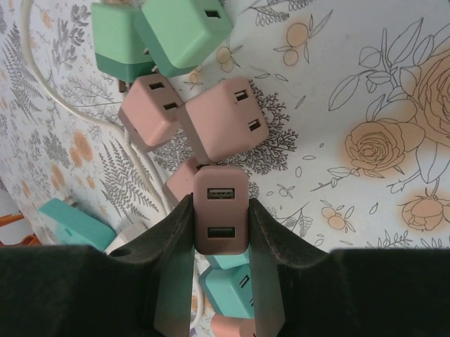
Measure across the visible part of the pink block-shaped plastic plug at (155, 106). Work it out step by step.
Actual span ≈ 4.9 cm
Opposite edges: (124, 126), (177, 94)
Span in pixels = √((177 − 124)² + (126 − 94)²) = 62 px
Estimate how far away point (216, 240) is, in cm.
12.7
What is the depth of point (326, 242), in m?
0.17
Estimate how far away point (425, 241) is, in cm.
13.8
